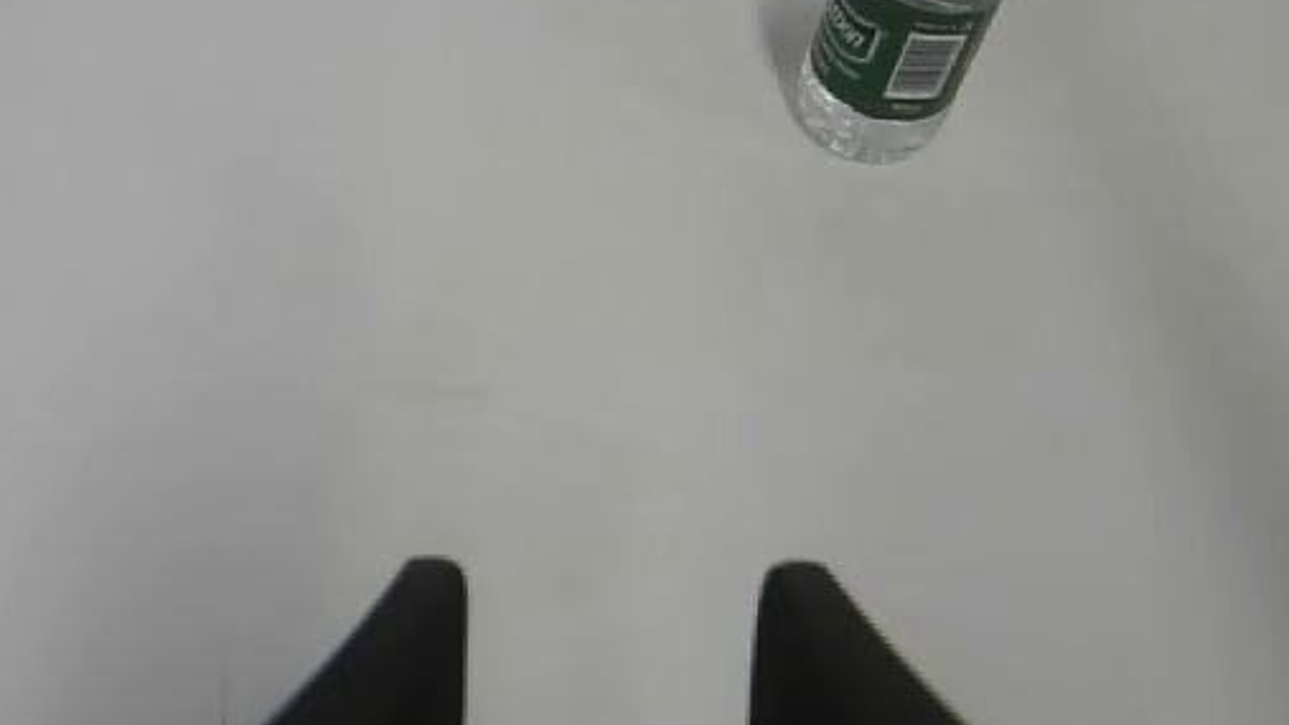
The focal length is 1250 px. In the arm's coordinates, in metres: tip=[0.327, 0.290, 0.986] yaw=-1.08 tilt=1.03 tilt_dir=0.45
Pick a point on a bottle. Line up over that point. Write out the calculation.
Bottle: at (906, 8)
Going straight down, the gripper lands: below the picture
Offset right in the picture ≈ 0.108 m
Offset up in the picture ≈ 0.286 m
Picture right, in the arm's axes = (cos(yaw), sin(yaw)) = (cos(-1.08), sin(-1.08)) = (0.471, -0.882)
Picture up, in the arm's axes = (-sin(yaw), cos(yaw)) = (0.882, 0.471)
Move = offset right × picture right + offset up × picture up = 0.108 × (0.471, -0.882) + 0.286 × (0.882, 0.471) = (0.303, 0.039) m
Target = tip + move = (0.327, 0.290) + (0.303, 0.039) = (0.630, 0.329) m
Distance to move = √(0.303² + 0.039²) = 0.305 m
Lined up before the move (within 0.02 m)? 0.305 ≥ 0.02, so no
